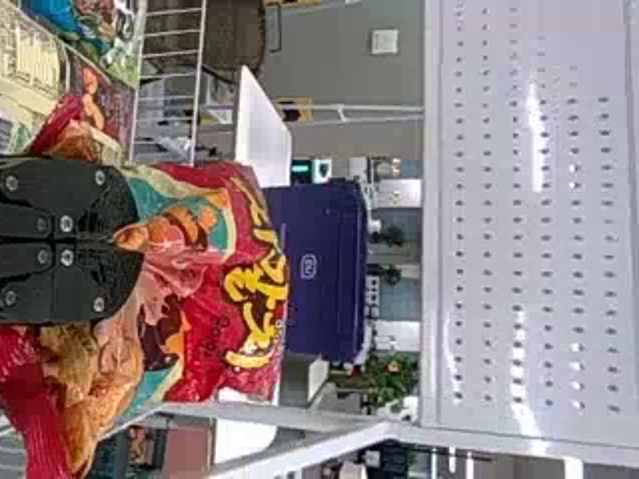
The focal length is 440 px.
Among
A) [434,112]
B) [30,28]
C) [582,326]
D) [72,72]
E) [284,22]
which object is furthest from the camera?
[284,22]

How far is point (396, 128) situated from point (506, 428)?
2.20m

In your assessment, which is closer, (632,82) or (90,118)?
(90,118)

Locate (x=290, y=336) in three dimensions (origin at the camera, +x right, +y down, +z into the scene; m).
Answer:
(-0.089, 0.289, 1.294)

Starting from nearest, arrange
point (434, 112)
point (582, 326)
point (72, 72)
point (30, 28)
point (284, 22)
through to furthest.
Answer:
point (30, 28)
point (72, 72)
point (582, 326)
point (434, 112)
point (284, 22)

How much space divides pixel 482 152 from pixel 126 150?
14.55 inches

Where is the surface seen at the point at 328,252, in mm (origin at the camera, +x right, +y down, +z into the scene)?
(24, 39, 1302)

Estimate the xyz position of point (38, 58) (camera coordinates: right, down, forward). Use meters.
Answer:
(-0.218, -0.140, 0.318)

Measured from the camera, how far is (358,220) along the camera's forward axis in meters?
1.30

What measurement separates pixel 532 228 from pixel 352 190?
912 millimetres

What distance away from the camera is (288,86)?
231.8 cm

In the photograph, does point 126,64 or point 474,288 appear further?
point 126,64

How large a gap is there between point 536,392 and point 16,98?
48.3 cm

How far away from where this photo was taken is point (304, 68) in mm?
2304

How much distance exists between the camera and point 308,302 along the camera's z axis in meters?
1.30

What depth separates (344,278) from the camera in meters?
1.28

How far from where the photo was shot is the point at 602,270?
1.307 ft

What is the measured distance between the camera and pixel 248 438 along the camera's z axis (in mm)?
1356

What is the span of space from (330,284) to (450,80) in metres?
0.90

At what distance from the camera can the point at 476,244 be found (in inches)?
16.40

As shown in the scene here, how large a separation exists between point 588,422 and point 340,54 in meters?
2.19

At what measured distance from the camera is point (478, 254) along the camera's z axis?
0.41m

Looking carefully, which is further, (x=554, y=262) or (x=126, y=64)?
(x=126, y=64)
